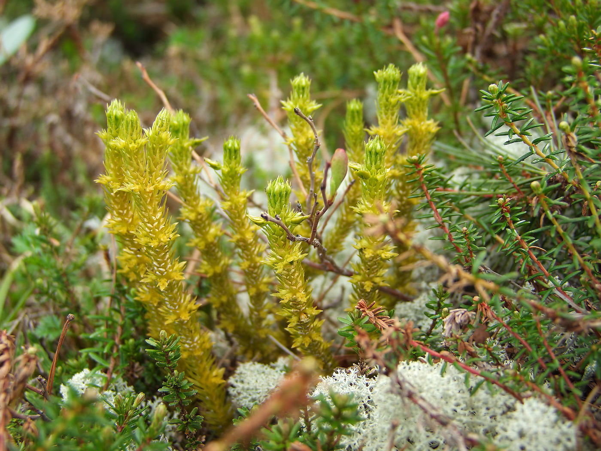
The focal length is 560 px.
How long is the cluster of clubmoss stems at (x=156, y=248), measured along its longest visible side? [centimeters]
8.4

Distance of the cluster of clubmoss stems at (x=156, y=248) from the lens? [centimeters]
13.6

Looking at this photo, what's the depth of the reddish plant stem at (x=465, y=367)? [centimeters]
12.1

The red-tipped bud at (x=338, y=170): how wide? [centimeters]
0.4

What gripper opening do I need for the reddish plant stem at (x=465, y=367)? [centimeters]
0.1

which one closer to camera, the bare brown twig at (x=285, y=139) or the dead stick at (x=58, y=350)?
dead stick

How much distance separates the camera from the red-tipped bud at (x=338, y=170)? [centimeters]
13.7

